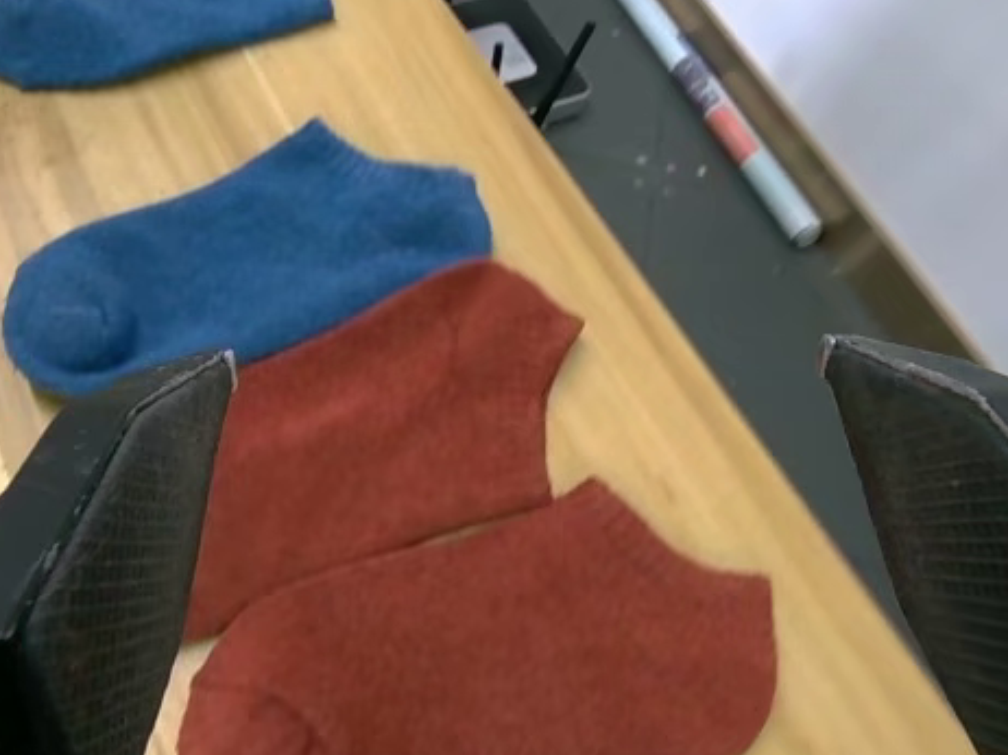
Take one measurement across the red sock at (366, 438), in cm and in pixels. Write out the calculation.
True span ≈ 7.9 cm
Endpoints: (326, 335), (408, 544)
Apparent span = sqrt((408 - 326)^2 + (544 - 335)^2) = 225 px
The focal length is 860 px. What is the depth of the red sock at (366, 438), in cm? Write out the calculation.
Depth = focal length * true span / apparent span = 860 * 7.9 / 225 = 30.2 cm
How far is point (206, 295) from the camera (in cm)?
31.6
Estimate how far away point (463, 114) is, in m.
0.402
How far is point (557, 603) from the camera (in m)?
0.281
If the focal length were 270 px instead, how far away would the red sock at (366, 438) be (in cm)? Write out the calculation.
Depth = focal length * true span / apparent span = 270 * 7.9 / 225 = 9.5 cm
